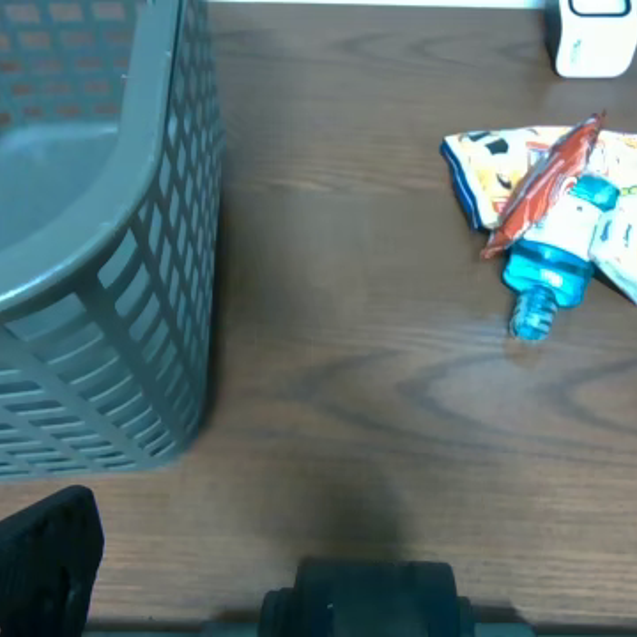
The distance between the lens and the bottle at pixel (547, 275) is 47 centimetres.
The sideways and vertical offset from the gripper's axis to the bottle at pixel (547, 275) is 14 centimetres right and 10 centimetres down.
